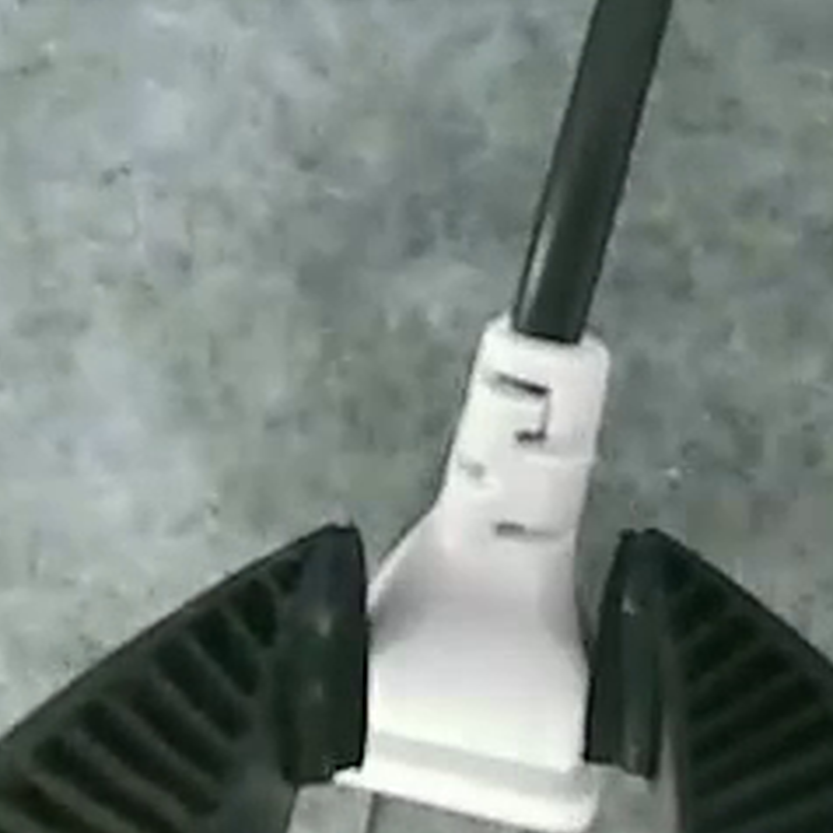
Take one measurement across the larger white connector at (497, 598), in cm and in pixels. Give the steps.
Real size ≈ 3.8 cm
Edge pixels: (465, 814), (537, 339)
Size in the image = sqrt((537 - 465)^2 + (814 - 339)^2) = 480 px
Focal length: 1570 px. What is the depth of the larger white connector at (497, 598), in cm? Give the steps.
Distance from the camera = focal length * real size / size in the image = 1570 * 3.8 / 480 = 12.4 cm
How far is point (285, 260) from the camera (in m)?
0.128
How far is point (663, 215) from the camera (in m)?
0.126
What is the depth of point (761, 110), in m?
0.124
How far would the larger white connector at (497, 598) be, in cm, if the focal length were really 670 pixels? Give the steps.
Distance from the camera = focal length * real size / size in the image = 670 * 3.8 / 480 = 5.3 cm
